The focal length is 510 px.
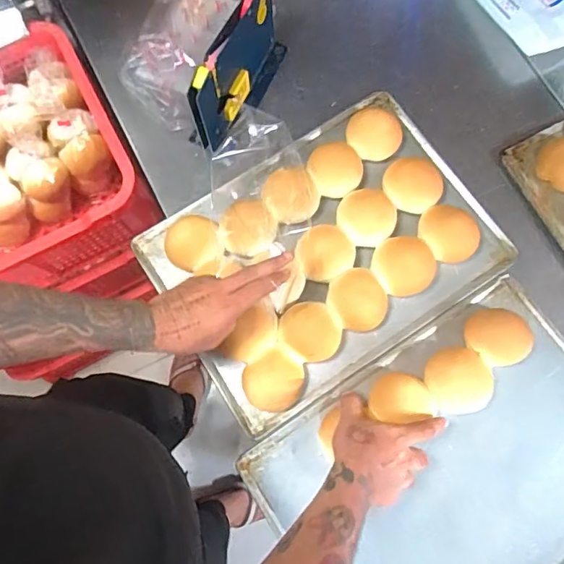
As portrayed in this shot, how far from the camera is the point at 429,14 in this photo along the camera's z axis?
80.6 cm

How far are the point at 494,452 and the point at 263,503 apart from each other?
0.984 feet

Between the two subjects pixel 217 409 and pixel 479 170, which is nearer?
pixel 479 170

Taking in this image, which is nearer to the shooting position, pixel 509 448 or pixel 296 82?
pixel 509 448

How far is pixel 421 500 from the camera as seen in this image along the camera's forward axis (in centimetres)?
64.4

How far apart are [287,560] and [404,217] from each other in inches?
19.60

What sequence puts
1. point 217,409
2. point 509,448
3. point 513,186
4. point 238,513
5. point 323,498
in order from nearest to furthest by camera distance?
point 323,498
point 509,448
point 513,186
point 238,513
point 217,409

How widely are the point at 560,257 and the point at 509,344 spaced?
0.550ft

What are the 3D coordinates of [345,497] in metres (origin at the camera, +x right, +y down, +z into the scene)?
(0.059, 0.198, 0.468)

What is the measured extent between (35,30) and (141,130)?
25.9 centimetres

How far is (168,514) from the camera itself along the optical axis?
386 millimetres

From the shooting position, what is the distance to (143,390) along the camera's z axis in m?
0.855

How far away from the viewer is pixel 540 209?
0.725 metres

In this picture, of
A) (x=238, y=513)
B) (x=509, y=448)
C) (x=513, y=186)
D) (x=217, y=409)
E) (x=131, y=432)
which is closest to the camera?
(x=131, y=432)

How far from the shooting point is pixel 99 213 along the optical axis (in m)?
0.753

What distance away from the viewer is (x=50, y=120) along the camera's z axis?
2.688 feet

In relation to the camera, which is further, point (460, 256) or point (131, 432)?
point (460, 256)

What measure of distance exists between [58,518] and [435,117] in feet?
2.359

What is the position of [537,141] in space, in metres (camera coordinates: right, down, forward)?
(0.374, -0.206, 0.744)

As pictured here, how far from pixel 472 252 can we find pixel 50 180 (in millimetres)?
677

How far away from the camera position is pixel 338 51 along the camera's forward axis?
0.823 meters

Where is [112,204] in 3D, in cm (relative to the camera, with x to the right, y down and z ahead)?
(-25.2, -11.5, 75.4)
